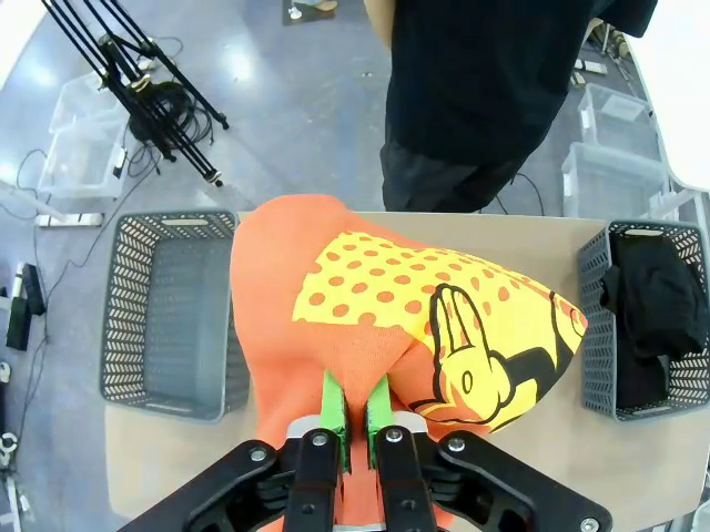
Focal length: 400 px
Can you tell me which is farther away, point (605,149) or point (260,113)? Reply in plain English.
I'd go with point (260,113).
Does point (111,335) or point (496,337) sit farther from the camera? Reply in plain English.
It's point (111,335).
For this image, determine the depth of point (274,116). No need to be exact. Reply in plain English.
Roughly 1.7 m from the viewpoint.
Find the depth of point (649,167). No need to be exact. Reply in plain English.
I'd estimate 1.4 m.
